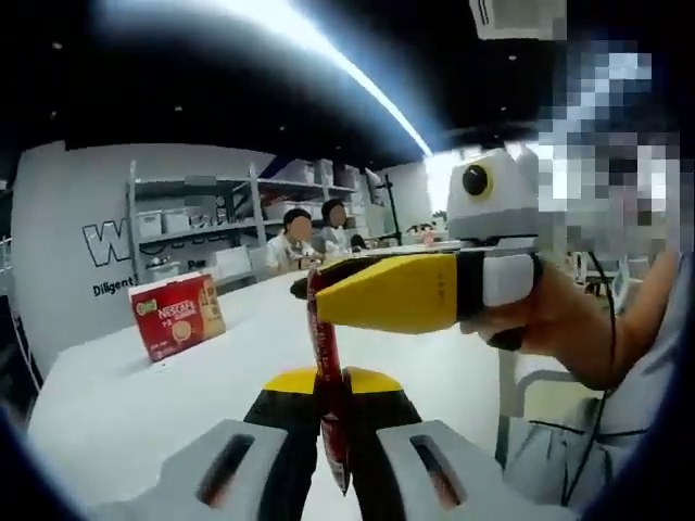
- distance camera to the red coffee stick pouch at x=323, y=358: 9.1 centimeters.
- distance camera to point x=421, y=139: 373.9 centimeters.
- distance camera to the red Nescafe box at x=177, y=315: 44.5 centimeters.
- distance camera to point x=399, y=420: 6.1 centimeters.
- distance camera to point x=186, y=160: 225.3 centimeters.
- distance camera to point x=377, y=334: 43.1 centimeters.
